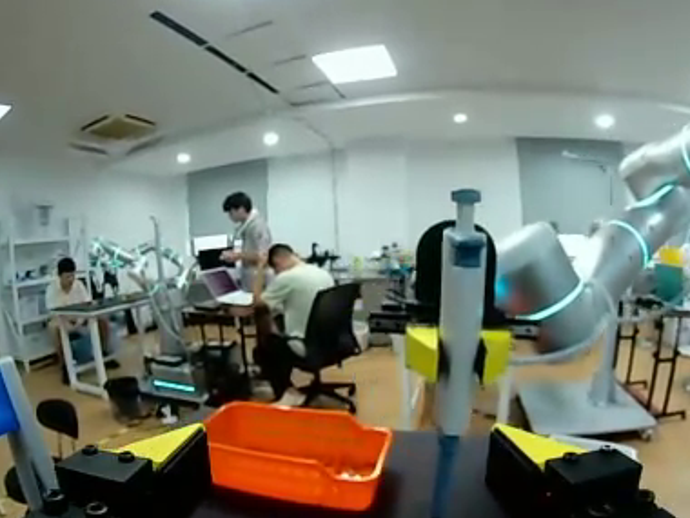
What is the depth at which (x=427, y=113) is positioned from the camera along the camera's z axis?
4102 millimetres

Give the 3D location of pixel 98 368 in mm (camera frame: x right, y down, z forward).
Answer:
(-1999, 845, 2578)

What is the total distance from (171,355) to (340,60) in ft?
8.774

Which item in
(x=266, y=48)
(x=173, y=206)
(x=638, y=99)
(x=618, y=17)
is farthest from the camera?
(x=173, y=206)

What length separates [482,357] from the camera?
0.657 ft

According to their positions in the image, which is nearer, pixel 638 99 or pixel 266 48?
pixel 266 48

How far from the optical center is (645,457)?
1.371m

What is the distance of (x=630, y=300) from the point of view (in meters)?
2.072

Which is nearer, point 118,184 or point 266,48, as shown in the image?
point 266,48

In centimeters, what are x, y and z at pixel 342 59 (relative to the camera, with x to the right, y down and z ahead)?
(-2.1, -160.6, 280.2)

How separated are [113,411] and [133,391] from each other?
0.797 ft

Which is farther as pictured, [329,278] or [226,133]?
[226,133]

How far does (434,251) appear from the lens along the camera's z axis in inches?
12.06

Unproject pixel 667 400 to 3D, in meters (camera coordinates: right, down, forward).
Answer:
(2.021, 0.832, 1.655)

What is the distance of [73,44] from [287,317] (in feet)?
7.929

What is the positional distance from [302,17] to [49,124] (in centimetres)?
285.6

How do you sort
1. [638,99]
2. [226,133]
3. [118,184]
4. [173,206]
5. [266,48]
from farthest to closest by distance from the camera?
[173,206] → [118,184] → [226,133] → [638,99] → [266,48]

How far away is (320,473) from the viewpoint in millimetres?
444

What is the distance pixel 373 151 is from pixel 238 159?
209.4cm

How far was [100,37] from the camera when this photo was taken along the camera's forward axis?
186.2 cm

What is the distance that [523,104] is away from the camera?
357.5cm

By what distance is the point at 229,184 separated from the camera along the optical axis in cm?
604.9

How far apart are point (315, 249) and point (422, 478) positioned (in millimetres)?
4430
